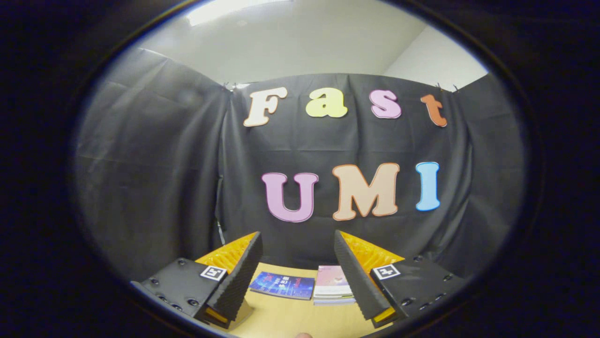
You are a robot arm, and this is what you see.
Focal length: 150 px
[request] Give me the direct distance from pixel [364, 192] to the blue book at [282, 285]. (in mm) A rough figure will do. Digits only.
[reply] 628
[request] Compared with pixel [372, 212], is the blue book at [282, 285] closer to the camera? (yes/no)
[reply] yes
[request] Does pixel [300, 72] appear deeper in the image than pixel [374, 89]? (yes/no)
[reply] yes
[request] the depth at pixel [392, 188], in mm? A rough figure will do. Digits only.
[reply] 699
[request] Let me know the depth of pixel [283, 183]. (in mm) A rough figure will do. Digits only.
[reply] 818
